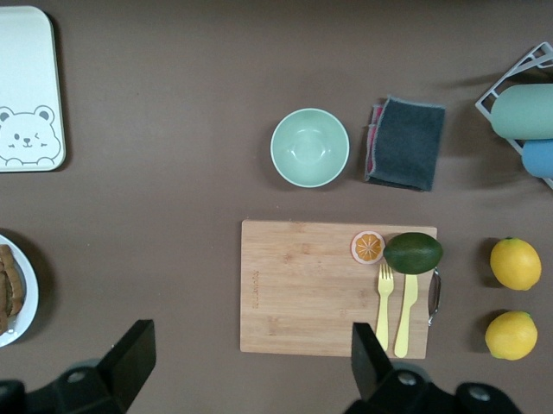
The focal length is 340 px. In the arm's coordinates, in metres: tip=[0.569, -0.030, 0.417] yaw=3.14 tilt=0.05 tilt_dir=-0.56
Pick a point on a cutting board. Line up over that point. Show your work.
Cutting board: at (306, 291)
Spot straight below the gripper: (281, 222)
Gap right in the image ≈ 0.042 m
Gap up in the image ≈ -0.120 m
Image right, in the arm's axes = (cos(yaw), sin(yaw)) = (cos(3.14), sin(3.14)) = (-1.000, 0.002)
Image up, in the arm's axes = (-sin(yaw), cos(yaw)) = (-0.002, -1.000)
Move = gap right × image right + gap up × image up = 0.042 × (-1.000, 0.002) + (-0.120) × (-0.002, -1.000) = (-0.042, 0.120) m
Target = tip + move = (0.569, -0.030) + (-0.042, 0.120) = (0.527, 0.090) m
Distance to move = √((-0.042)² + 0.120²) = 0.127 m
Lined up before moving (within 0.02 m)? 0.127 ≥ 0.02, so no
